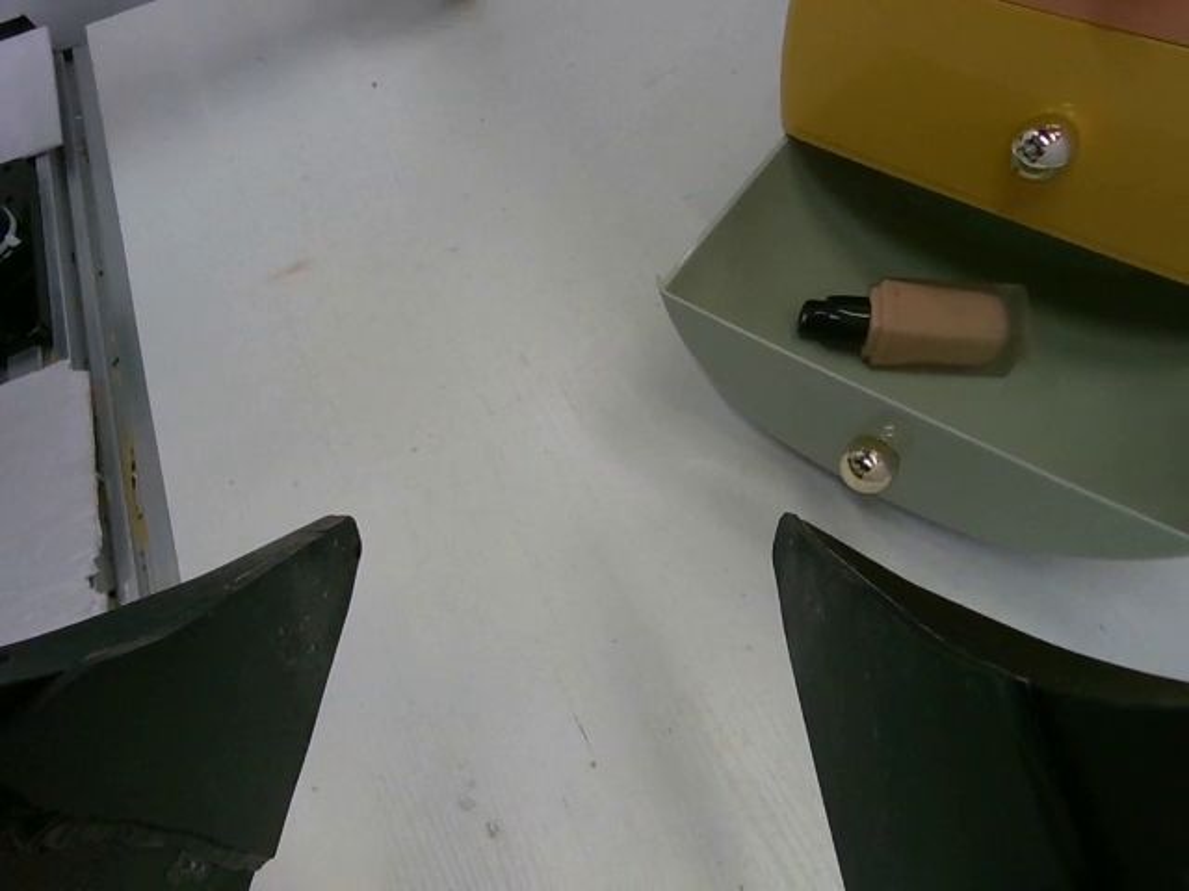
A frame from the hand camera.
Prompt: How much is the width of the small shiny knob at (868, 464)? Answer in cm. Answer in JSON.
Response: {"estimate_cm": 2.2}

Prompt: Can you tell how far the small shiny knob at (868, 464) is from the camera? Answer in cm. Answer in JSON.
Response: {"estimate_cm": 29.0}

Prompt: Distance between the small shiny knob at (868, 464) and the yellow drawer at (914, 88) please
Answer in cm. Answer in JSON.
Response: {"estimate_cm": 14.9}

